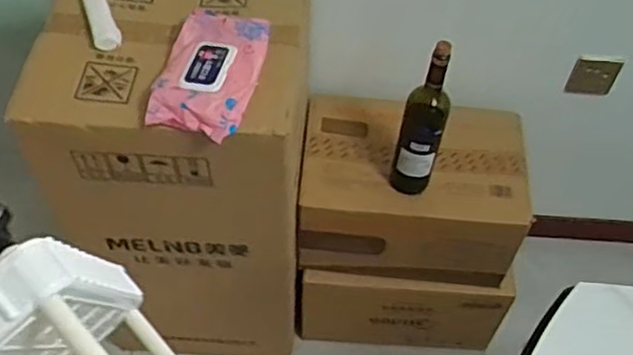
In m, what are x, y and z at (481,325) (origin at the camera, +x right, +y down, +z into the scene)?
(0.359, 0.322, 1.489)

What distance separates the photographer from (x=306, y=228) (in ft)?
4.221

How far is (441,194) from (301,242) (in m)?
0.288

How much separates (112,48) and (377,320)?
83.9 centimetres

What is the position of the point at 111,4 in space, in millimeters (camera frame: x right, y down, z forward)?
(-326, -275, 1107)

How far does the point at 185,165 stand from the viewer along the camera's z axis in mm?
1023

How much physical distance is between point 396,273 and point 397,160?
0.300 m

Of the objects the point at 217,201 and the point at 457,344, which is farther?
the point at 457,344

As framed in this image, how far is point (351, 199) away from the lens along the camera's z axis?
1270 mm

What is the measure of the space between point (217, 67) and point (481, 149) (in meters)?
0.587

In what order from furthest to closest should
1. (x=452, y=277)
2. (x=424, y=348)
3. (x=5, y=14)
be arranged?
(x=5, y=14) > (x=424, y=348) > (x=452, y=277)

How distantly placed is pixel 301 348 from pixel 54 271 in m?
1.369

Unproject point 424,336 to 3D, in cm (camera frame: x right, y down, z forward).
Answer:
(24.6, 36.2, 155.8)

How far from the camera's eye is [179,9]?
1.106 m

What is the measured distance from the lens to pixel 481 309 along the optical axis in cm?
145.3

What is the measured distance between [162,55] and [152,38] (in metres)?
0.044

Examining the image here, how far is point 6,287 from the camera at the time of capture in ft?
1.214

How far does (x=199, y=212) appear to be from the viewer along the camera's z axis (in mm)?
1175

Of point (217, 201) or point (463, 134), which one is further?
point (463, 134)

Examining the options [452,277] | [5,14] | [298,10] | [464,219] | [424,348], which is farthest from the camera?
[5,14]

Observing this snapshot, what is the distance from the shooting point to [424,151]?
45.48 inches

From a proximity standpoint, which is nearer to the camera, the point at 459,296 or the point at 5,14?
the point at 459,296

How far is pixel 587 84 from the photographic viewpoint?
1.402 metres
